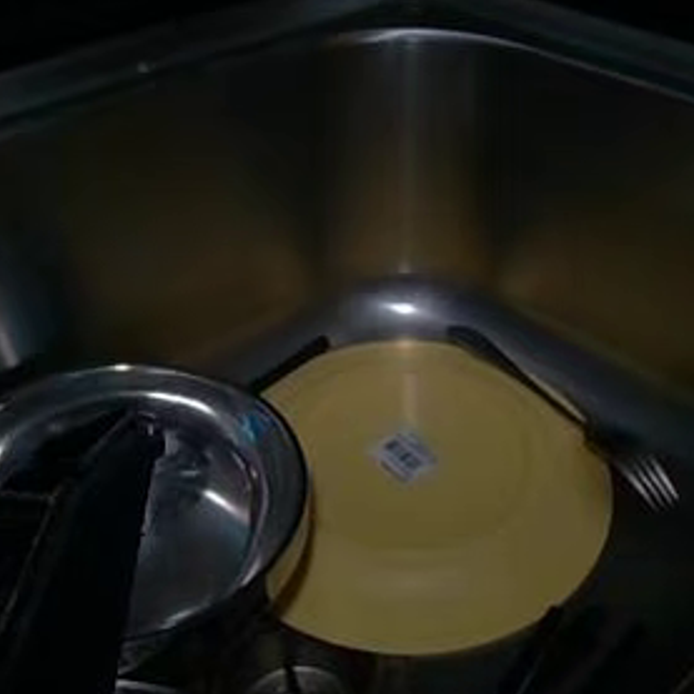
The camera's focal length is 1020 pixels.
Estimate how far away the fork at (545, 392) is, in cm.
57.2
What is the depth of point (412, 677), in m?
0.429
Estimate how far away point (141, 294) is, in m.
0.495
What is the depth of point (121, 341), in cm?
50.0
